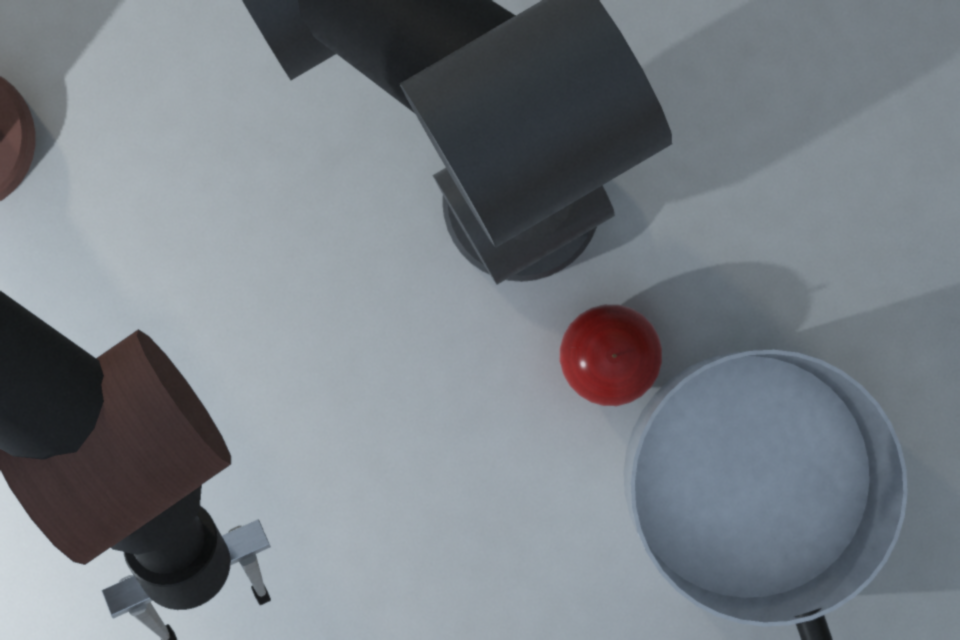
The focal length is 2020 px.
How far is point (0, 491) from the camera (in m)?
1.571
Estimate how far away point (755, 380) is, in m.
1.567
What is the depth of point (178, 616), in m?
1.570
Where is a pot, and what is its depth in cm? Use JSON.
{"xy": [766, 487], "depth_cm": 156.7}
